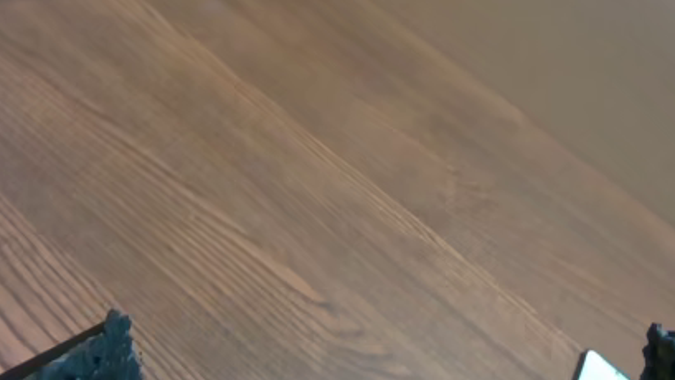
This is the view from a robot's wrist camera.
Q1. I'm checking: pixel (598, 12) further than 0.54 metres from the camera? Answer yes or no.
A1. yes

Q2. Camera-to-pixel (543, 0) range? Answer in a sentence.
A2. Pixel (543, 0) appears at a camera distance of 0.765 metres.

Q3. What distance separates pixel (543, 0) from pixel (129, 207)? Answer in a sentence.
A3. The 3D distance between pixel (543, 0) and pixel (129, 207) comes to 0.638 metres.

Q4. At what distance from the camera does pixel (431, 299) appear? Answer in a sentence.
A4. Pixel (431, 299) has a depth from the camera of 0.529 metres.

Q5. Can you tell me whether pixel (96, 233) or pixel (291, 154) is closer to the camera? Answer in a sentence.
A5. Out of pixel (96, 233) and pixel (291, 154), closest to the camera is pixel (96, 233).

